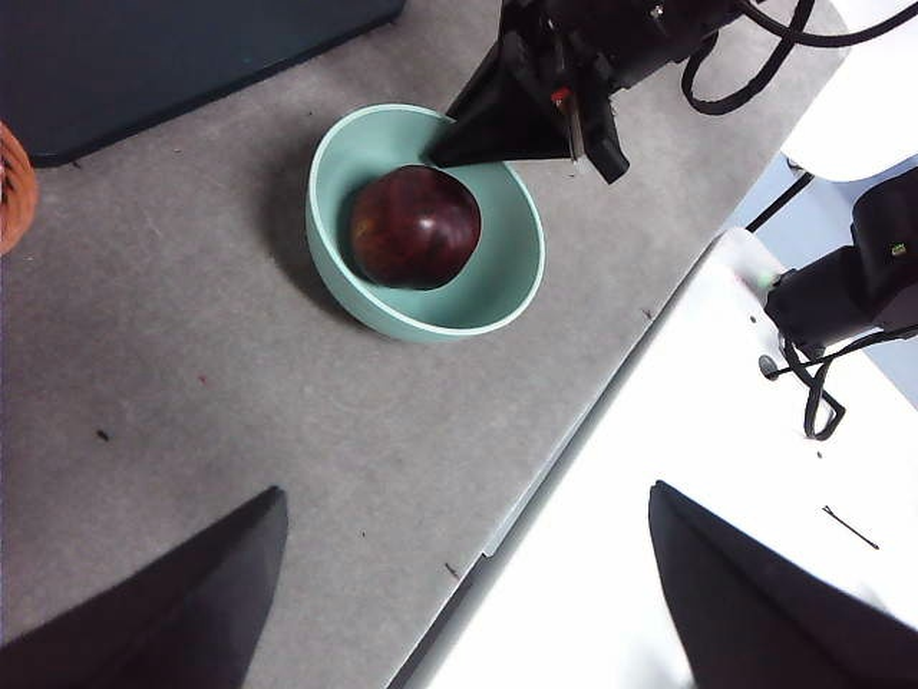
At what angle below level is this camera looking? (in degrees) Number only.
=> 55
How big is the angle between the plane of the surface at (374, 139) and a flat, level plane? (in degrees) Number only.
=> 74
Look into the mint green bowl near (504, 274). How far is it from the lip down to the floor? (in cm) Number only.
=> 5.0
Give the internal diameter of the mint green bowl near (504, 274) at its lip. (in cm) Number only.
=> 11.3
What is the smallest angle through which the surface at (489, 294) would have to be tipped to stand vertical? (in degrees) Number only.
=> 30
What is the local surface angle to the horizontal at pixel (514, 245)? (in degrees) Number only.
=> 66
